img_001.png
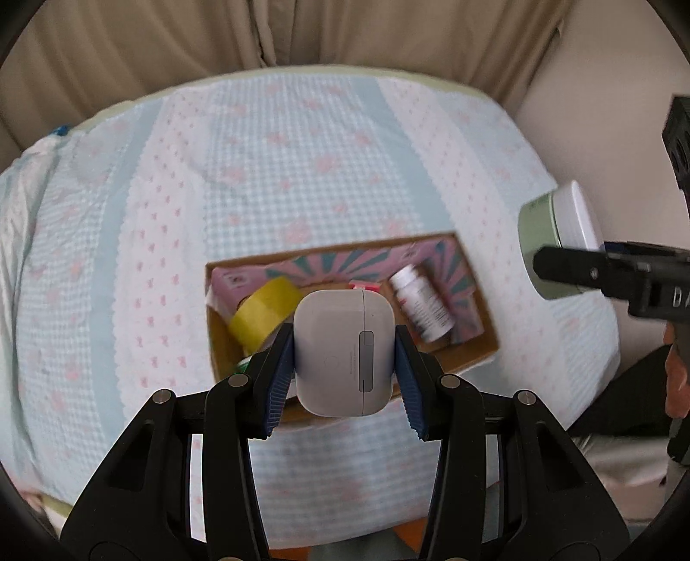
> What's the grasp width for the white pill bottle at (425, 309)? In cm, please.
The white pill bottle at (425, 309): about 5 centimetres.
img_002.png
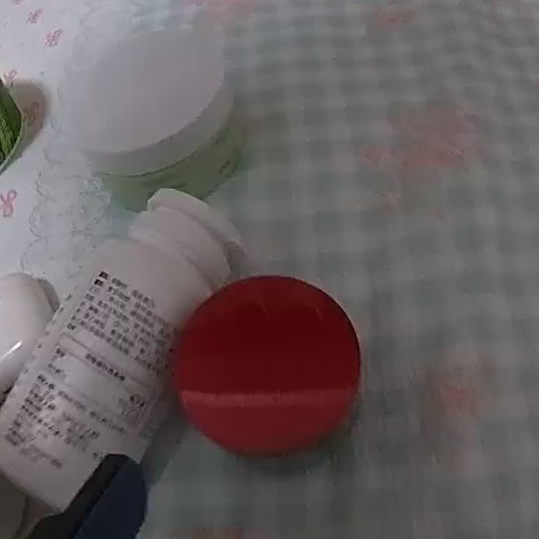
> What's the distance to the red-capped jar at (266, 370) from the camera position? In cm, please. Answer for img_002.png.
The red-capped jar at (266, 370) sits about 14 centimetres away.
